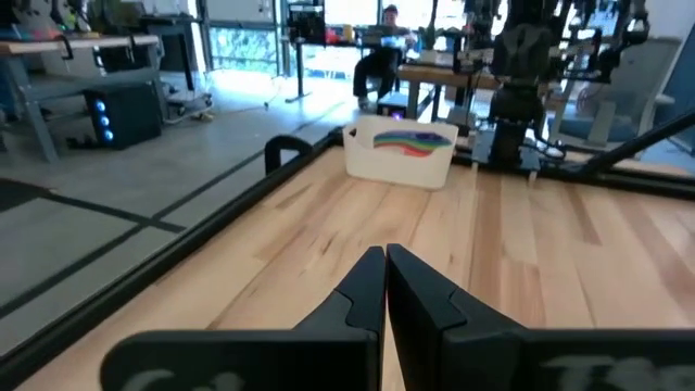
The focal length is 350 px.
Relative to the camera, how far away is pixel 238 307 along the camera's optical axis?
1.176 ft

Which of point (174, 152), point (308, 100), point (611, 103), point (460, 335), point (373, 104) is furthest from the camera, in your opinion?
point (308, 100)

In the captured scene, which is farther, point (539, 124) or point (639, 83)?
point (639, 83)

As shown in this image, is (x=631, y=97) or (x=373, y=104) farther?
(x=373, y=104)

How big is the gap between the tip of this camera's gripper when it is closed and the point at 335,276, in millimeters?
309

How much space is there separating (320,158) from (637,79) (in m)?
2.242

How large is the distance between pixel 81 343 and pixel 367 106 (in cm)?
391.2

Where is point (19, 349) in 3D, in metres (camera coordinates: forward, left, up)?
(0.290, 0.275, -0.125)

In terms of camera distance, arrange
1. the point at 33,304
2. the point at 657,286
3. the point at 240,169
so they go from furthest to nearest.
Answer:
the point at 240,169
the point at 33,304
the point at 657,286

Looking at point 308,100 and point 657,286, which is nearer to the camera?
point 657,286

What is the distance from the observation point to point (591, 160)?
25.60 inches

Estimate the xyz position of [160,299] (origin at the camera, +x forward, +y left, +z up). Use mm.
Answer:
(364, 199, -105)

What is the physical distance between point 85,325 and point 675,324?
0.580 metres

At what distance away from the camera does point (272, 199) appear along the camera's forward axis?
1.890ft

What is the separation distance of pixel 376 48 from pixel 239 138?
168.9 cm

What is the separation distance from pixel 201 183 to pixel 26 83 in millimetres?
1560

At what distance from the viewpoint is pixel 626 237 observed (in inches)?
19.85

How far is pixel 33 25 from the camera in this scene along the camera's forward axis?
8.794 feet

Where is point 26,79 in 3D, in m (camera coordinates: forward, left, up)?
(2.635, 2.453, 0.898)

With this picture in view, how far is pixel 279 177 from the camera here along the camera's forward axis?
2.031ft

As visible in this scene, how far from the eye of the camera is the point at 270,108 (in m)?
4.551

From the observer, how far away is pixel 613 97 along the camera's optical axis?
2.103 m

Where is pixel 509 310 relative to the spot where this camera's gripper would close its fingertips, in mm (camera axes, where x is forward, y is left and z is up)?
(260, -158, -99)

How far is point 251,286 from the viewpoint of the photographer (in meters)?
0.388

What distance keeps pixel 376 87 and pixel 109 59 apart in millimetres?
2689

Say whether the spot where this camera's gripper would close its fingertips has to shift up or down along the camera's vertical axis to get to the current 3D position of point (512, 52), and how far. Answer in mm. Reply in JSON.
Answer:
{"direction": "up", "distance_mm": 215}

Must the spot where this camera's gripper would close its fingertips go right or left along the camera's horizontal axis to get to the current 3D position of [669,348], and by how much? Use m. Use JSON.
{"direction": "right", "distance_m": 0.022}
